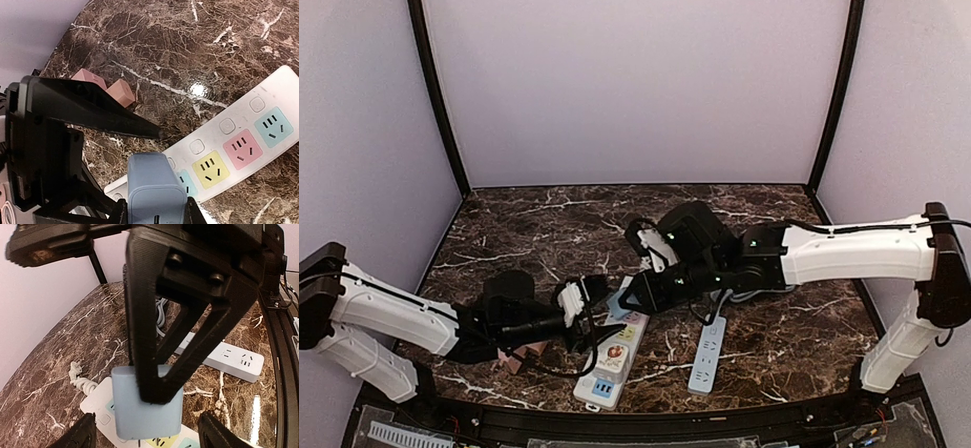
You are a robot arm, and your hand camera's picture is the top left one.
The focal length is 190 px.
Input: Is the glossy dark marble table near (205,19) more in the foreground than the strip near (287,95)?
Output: No.
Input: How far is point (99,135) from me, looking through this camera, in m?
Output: About 0.333m.
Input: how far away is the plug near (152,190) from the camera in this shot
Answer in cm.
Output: About 7.8cm.
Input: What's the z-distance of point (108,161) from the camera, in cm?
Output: About 31.0cm.
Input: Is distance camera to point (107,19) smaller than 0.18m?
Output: No.
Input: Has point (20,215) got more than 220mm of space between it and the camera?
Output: Yes.
